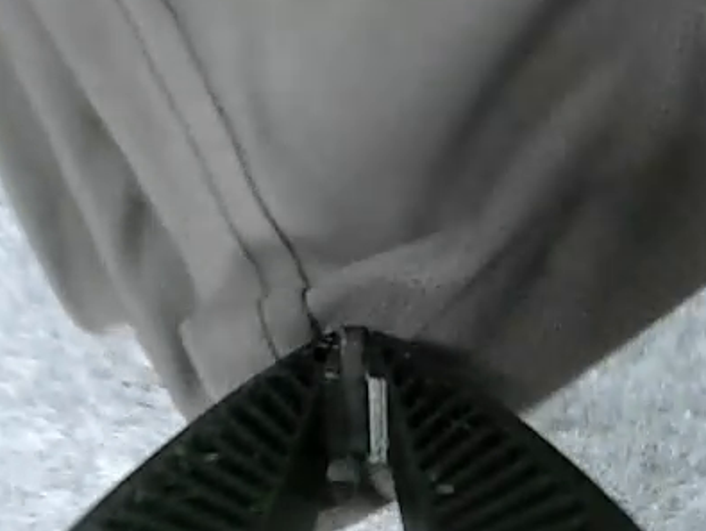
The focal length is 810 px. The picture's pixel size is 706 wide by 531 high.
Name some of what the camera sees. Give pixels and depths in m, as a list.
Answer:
- olive shirt [383,72]: 0.127 m

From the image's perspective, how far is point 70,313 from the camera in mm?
158

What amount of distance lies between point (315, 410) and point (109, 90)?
6.2 centimetres

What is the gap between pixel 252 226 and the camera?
14.2 centimetres

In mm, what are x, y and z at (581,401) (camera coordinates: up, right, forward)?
(-29, 49, 174)

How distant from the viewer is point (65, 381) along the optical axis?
0.174m

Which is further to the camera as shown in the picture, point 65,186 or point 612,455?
point 612,455

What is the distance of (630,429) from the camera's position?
0.587 feet

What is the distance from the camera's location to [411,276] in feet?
0.470

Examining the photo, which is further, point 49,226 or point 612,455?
point 612,455

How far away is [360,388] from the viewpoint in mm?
124

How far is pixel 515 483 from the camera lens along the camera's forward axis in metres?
0.094

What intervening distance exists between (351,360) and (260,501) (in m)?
0.036

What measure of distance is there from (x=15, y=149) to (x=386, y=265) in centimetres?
6.6

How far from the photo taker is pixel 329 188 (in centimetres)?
13.8

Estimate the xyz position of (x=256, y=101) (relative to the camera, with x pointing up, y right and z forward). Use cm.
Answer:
(2.7, -1.6, 13.2)

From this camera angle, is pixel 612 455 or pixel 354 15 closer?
pixel 354 15

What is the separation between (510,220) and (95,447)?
10.5 cm
